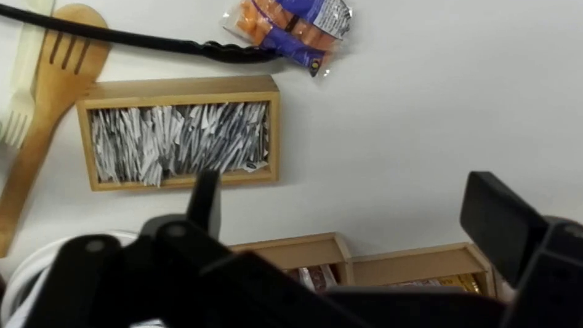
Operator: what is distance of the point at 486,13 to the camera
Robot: 46.6 centimeters
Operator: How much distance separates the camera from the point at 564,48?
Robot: 49.8 centimeters
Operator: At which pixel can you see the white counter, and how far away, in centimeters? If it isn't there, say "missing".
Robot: 443,106, 50.4 centimeters
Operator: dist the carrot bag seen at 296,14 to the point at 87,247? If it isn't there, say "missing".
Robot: 34.4 centimeters
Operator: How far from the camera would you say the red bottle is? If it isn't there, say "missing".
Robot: missing
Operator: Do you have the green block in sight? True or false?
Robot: false
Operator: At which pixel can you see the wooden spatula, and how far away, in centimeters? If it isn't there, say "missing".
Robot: 21,186, 45.8 centimeters
